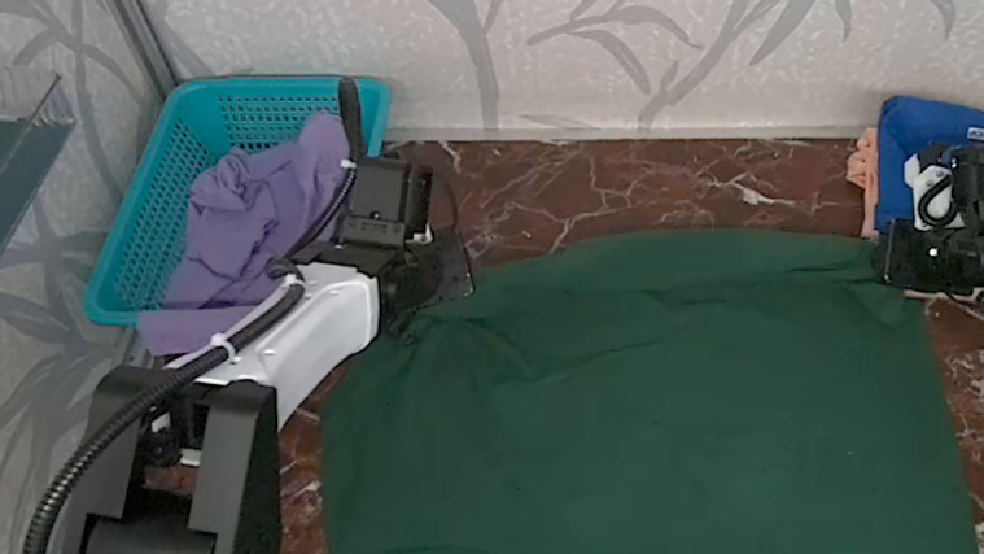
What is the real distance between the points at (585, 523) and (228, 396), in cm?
49.5
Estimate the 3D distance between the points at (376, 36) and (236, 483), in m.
0.775
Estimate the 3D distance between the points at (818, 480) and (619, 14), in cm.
58.0
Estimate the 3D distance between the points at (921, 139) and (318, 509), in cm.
75.9
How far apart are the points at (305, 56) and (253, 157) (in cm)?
14.2
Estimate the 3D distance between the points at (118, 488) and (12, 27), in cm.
62.6
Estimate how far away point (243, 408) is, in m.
0.496
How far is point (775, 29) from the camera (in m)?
1.173
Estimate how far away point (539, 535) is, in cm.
91.1
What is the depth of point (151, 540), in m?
0.489
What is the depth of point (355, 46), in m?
1.173
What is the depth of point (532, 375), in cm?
100.5
